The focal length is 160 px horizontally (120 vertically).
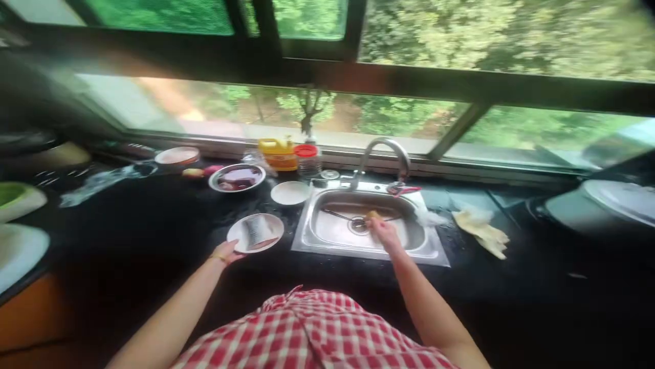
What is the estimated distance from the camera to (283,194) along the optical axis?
659mm

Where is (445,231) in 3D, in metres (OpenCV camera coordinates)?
(0.447, 0.244, 0.612)

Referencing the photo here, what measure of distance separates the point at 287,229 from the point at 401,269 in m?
0.39

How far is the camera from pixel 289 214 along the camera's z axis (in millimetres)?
628

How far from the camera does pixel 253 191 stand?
2.342 ft

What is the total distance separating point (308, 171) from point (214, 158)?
0.52 metres

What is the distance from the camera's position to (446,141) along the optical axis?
25.22 inches

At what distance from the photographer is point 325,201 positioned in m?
0.80

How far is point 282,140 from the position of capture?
66.8 centimetres

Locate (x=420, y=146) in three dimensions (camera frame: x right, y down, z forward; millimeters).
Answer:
(452, -234, 787)

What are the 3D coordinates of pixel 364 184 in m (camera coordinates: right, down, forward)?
(0.169, 0.012, 0.741)

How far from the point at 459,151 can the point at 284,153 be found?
0.78 m

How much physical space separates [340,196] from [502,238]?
63.4cm

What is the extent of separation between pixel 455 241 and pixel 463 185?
1.312 feet

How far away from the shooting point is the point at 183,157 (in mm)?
718

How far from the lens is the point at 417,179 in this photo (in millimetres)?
841

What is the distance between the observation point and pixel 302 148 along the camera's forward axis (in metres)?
0.66

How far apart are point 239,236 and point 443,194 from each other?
0.85 metres
